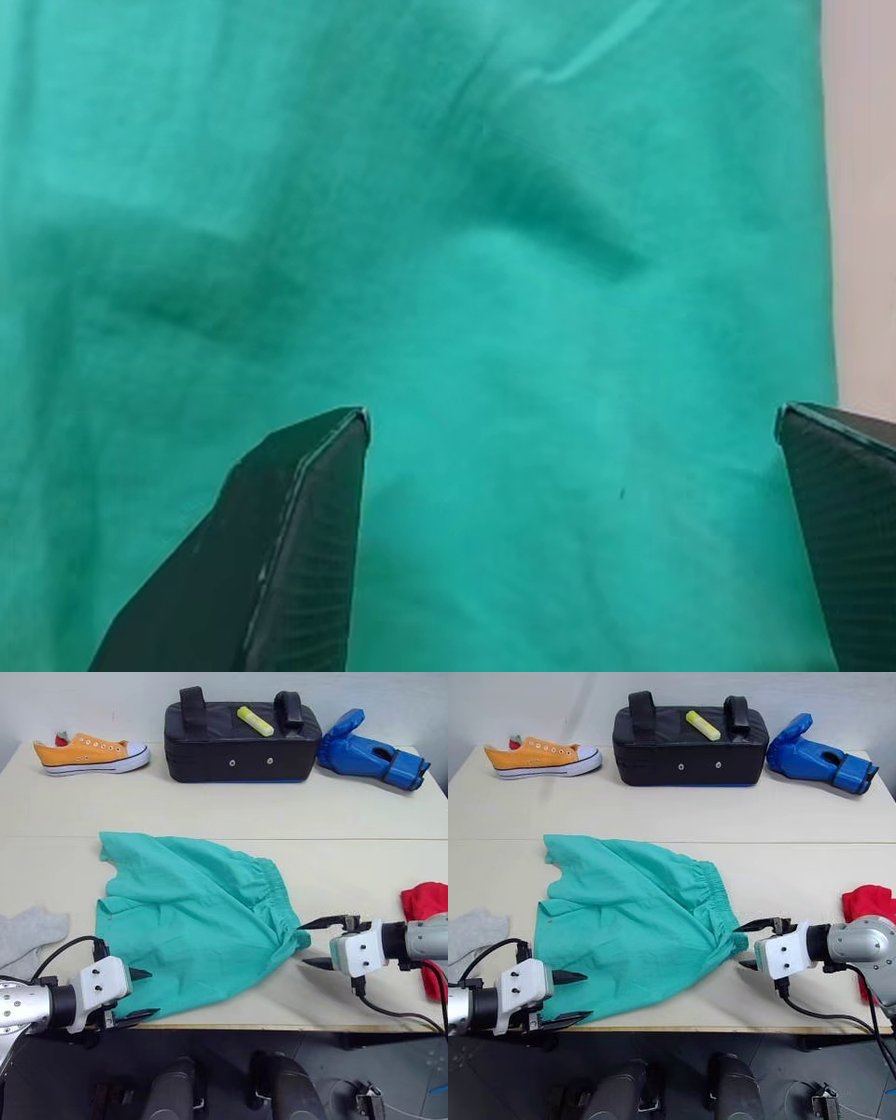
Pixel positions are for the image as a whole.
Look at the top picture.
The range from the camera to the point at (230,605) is 6.3 cm.
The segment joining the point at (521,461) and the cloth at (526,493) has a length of 0.4 cm.
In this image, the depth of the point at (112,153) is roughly 10.0 cm.
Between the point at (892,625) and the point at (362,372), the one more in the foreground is the point at (892,625).
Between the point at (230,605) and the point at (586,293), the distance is 6.6 cm.
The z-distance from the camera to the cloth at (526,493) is 10.5 cm.
